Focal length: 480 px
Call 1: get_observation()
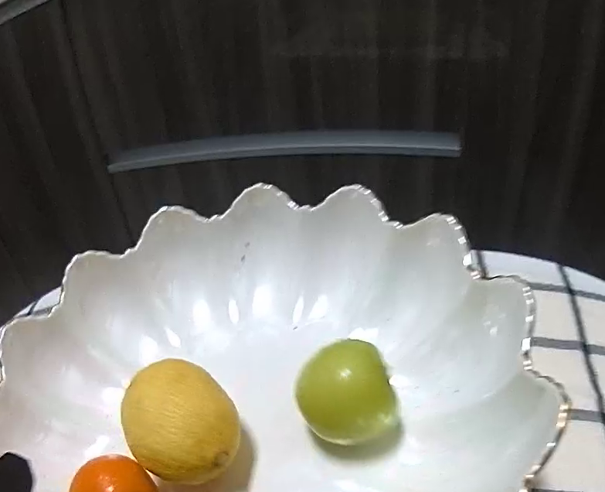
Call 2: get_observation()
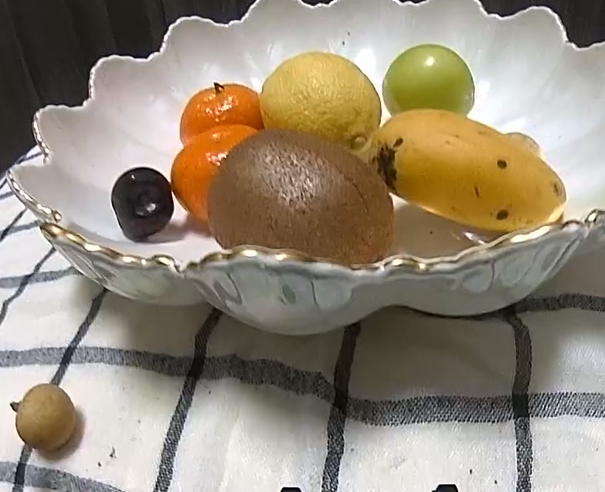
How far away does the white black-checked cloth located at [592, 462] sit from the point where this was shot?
5 inches.
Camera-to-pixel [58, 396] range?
6 inches.
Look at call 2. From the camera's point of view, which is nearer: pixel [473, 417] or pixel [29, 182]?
Pixel [473, 417].
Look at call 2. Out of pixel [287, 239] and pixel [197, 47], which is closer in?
Pixel [287, 239].
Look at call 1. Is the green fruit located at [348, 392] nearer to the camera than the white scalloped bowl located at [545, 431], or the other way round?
The white scalloped bowl.
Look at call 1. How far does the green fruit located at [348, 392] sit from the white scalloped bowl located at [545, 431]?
3 inches.
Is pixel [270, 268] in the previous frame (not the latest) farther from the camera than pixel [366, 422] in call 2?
Yes.
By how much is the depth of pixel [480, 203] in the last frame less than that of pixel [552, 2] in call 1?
14 inches.
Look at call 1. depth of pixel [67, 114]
30 inches.
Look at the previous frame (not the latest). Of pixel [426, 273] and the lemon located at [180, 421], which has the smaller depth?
The lemon located at [180, 421].
